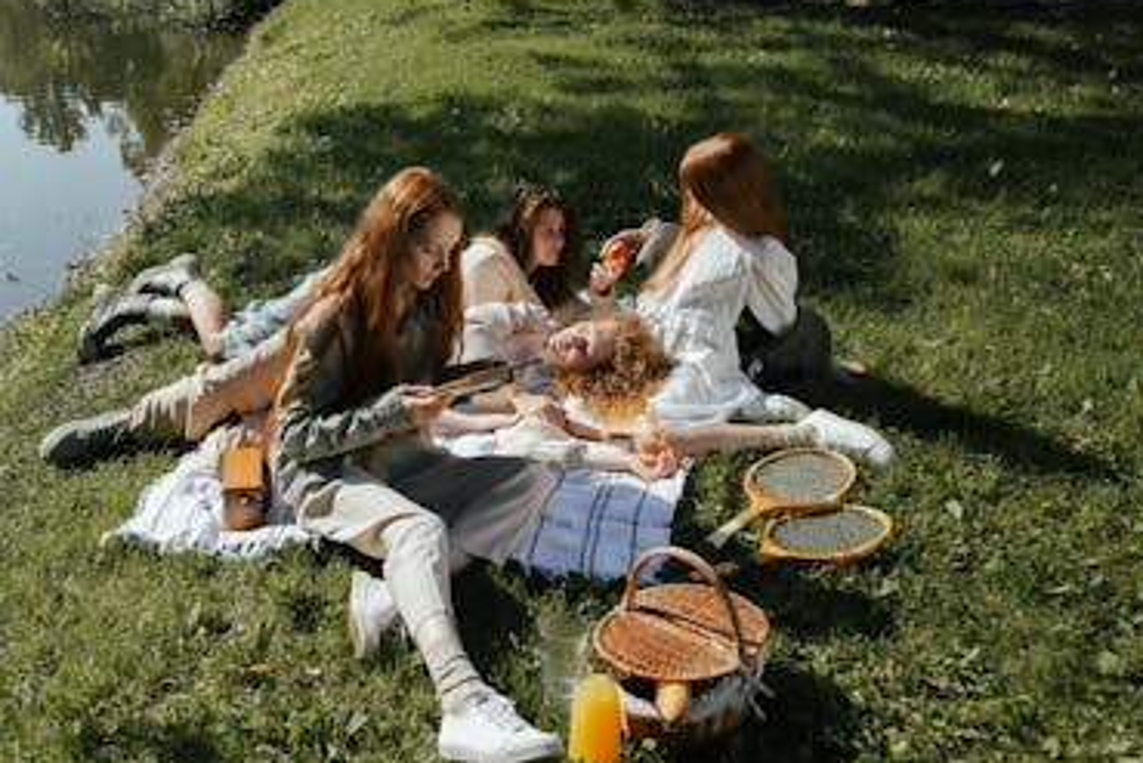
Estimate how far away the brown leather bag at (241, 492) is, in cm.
508.6
